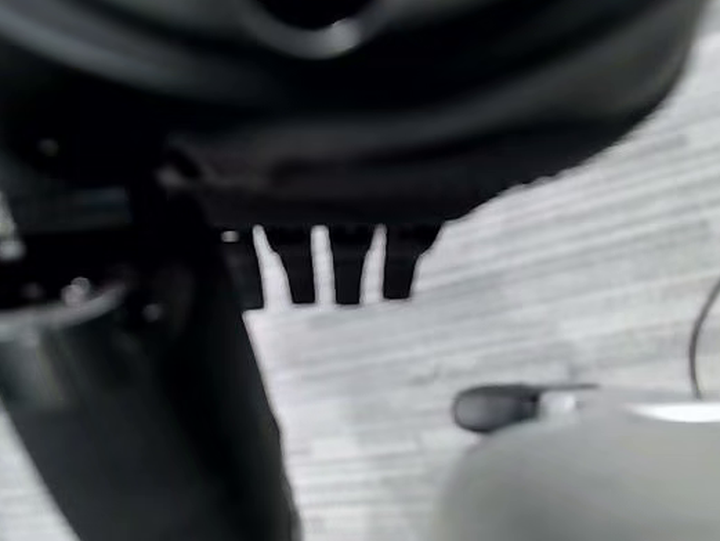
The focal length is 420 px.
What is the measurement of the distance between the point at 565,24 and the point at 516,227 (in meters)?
0.618

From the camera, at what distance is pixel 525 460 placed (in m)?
0.189

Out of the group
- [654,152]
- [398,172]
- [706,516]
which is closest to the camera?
[398,172]

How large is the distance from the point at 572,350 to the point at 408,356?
0.759ft

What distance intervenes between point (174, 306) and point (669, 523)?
0.181 metres

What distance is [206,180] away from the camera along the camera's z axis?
0.206 feet

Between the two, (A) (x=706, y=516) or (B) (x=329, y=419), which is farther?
(B) (x=329, y=419)

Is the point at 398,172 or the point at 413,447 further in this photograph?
the point at 413,447

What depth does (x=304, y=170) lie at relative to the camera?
0.063 meters

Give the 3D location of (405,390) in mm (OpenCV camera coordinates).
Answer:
(71, 190, 644)

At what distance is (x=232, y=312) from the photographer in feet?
0.244

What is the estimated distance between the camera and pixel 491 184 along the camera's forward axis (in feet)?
0.229

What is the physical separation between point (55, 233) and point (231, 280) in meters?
0.027

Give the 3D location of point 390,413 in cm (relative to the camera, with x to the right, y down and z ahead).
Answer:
(4.8, 22.7, 64.8)

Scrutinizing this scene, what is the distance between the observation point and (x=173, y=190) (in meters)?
0.063

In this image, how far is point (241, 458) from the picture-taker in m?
0.084

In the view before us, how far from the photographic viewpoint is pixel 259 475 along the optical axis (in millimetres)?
90

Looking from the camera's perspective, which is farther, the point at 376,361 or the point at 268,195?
the point at 376,361

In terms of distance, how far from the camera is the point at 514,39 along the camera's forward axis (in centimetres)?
4.9

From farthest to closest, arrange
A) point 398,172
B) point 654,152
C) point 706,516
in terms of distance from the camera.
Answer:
point 654,152 > point 706,516 > point 398,172

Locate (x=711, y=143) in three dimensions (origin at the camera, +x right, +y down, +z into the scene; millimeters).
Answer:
(466, -167, 585)

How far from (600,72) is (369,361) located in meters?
0.638

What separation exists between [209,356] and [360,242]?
75 millimetres
